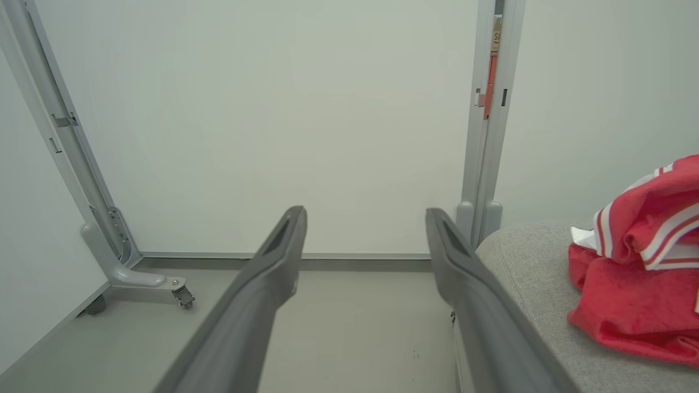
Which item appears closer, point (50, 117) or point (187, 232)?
point (50, 117)

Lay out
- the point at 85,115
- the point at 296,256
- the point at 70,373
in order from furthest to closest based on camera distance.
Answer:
1. the point at 85,115
2. the point at 70,373
3. the point at 296,256

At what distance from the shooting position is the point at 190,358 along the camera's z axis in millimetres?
59

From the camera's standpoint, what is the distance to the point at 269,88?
25.87 inches

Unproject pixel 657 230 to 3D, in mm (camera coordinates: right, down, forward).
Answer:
(238, 26, 216)

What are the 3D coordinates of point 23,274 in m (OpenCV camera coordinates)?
(-0.671, 0.160, 0.593)

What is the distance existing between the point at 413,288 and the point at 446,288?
2.492 feet

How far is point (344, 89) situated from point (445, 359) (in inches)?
23.90

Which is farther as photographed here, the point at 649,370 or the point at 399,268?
the point at 399,268

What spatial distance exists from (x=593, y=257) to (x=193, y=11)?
78.4 cm

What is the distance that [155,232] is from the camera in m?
0.871

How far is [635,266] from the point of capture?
0.775 feet

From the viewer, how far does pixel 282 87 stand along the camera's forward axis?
2.143 ft

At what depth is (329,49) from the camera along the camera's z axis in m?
0.610

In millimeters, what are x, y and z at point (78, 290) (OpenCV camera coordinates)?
(-652, 227, 707)

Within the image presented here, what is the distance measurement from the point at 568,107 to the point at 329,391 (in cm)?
75.3

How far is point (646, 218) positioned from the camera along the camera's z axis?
0.219 meters

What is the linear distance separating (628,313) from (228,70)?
0.744 m

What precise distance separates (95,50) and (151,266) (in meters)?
0.631

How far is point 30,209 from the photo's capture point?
0.606 metres

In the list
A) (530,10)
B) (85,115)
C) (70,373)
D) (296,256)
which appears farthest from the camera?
(85,115)

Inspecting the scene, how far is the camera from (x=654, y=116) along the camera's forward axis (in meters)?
0.584

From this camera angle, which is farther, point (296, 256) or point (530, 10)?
point (530, 10)
